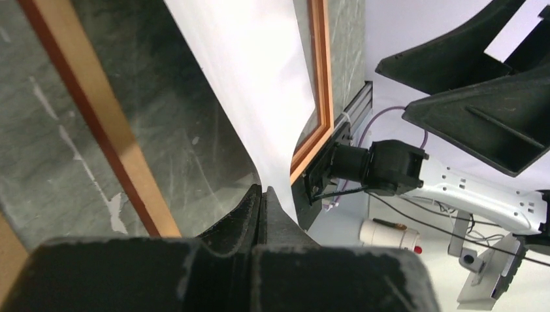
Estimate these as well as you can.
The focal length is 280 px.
point x=483, y=285 distance to camera: 65.0 cm.
closer to viewer point x=201, y=103 vs point x=358, y=278: Point x=358, y=278.
distance camera to point x=110, y=18: 16.9 cm.
point x=277, y=46 depth value: 32.7 cm.
farther object (point x=62, y=233 | point x=466, y=65): Point x=466, y=65.
range point x=201, y=103 to point x=277, y=46: 13.6 cm.
